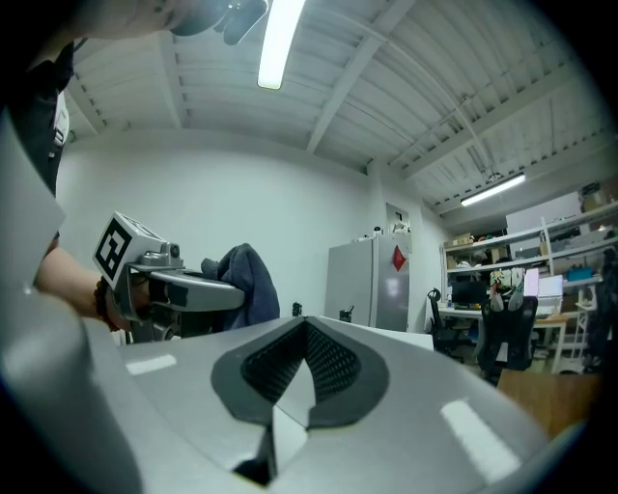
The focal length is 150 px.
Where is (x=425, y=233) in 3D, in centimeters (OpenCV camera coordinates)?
(208.2, -18.4, 217.7)

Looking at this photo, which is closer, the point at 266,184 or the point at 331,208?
the point at 266,184

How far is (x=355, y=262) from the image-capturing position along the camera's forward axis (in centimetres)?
106.3

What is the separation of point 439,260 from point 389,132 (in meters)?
2.463

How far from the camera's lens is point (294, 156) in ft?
5.251

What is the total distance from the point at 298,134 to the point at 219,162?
3.386ft

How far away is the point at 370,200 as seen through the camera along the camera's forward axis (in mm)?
1844

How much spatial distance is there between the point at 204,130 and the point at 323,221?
1.845m

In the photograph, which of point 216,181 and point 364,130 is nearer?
point 216,181

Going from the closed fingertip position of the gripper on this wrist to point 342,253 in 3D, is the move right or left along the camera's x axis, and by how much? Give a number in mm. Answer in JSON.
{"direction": "right", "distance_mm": 298}

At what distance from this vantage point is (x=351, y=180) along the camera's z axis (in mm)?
1824

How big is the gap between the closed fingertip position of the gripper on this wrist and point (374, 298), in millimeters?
911

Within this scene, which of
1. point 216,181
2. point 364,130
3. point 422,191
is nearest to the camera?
point 216,181

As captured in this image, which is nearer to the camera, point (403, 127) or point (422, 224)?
point (403, 127)

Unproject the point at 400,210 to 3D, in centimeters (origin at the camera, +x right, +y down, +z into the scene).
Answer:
(121.7, -44.3, 171.5)

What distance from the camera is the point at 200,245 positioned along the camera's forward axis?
1102 mm

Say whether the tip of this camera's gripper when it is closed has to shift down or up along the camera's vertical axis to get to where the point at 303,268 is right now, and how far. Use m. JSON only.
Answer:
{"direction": "down", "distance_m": 0.181}

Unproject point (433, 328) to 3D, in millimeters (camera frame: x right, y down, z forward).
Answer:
(1670, 1128, 1426)

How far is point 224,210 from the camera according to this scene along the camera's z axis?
1226mm

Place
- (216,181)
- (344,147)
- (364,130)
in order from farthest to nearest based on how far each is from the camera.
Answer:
(344,147) → (364,130) → (216,181)

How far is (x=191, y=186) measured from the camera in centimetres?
114.7

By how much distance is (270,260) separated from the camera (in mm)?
1292

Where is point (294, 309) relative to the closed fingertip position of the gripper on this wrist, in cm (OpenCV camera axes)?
(-10.9, 52.8, 112.8)

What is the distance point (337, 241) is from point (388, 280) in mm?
741

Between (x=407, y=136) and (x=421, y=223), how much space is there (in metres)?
1.245

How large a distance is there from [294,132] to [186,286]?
2073mm

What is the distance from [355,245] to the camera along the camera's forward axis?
1.095 meters
